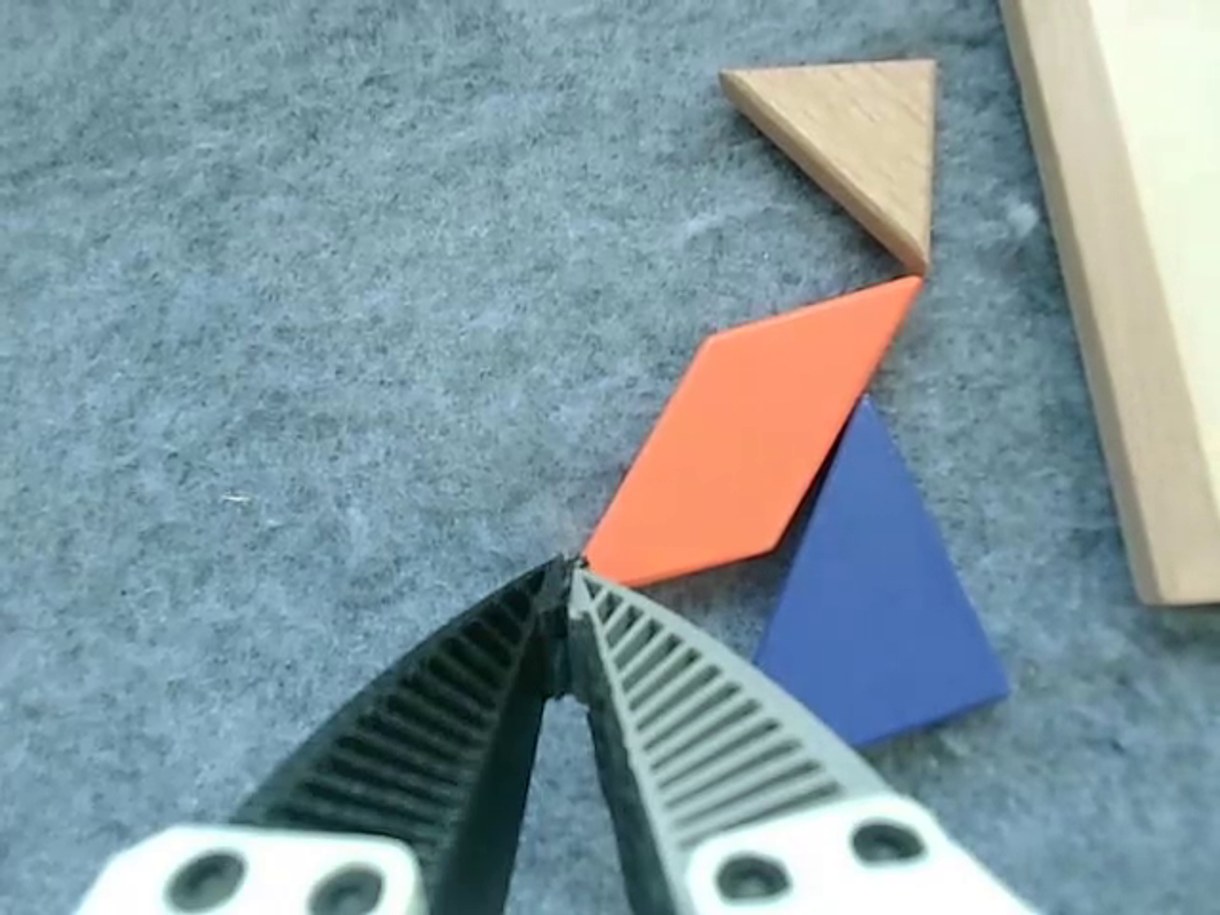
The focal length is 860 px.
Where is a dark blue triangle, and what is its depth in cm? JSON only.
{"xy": [874, 639], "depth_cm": 12.4}
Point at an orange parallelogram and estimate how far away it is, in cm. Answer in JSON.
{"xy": [717, 481], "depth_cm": 13.1}
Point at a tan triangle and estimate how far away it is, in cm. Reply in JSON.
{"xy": [853, 122], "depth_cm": 13.7}
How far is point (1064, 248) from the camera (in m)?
0.13
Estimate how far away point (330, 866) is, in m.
0.07
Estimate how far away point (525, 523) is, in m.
0.15
